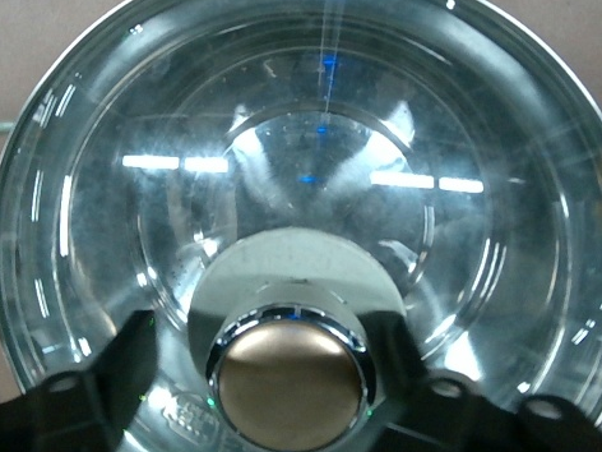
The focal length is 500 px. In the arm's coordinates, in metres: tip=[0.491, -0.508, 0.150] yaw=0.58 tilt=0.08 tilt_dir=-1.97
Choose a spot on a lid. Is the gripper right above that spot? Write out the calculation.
Lid: at (309, 157)
Spot straight below the gripper: (268, 349)
Error right in the image ≈ 0.013 m
Error up in the image ≈ 0.060 m
Image right, in the arm's axes = (cos(yaw), sin(yaw)) = (cos(0.58), sin(0.58)) = (0.836, 0.548)
Image up, in the arm's axes = (-sin(yaw), cos(yaw)) = (-0.548, 0.836)
Move = error right × image right + error up × image up = 0.013 × (0.836, 0.548) + 0.060 × (-0.548, 0.836) = (-0.022, 0.057) m
New position = tip + move = (0.491, -0.508) + (-0.022, 0.057) = (0.469, -0.451) m
Length of the move = √((-0.022)² + 0.057²) = 0.061 m
Lined up (within 0.02 m)? 0.061 ≥ 0.02, so no
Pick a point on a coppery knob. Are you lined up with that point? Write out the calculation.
Coppery knob: at (290, 383)
Spot straight below the gripper: (268, 349)
Error right in the image ≈ 0.011 m
Error up in the image ≈ 0.011 m (measured parallel to the ground, though from here the point appears below the landing spot)
Image right, in the arm's axes = (cos(yaw), sin(yaw)) = (cos(0.58), sin(0.58)) = (0.836, 0.548)
Image up, in the arm's axes = (-sin(yaw), cos(yaw)) = (-0.548, 0.836)
Move = error right × image right + error up × image up = 0.011 × (0.836, 0.548) + 0.011 × (-0.548, 0.836) = (0.003, 0.015) m
New position = tip + move = (0.491, -0.508) + (0.003, 0.015) = (0.494, -0.493) m
Length of the move = √(0.003² + 0.015²) = 0.015 m
Lined up (within 0.02 m)? 0.015 < 0.02, so yes
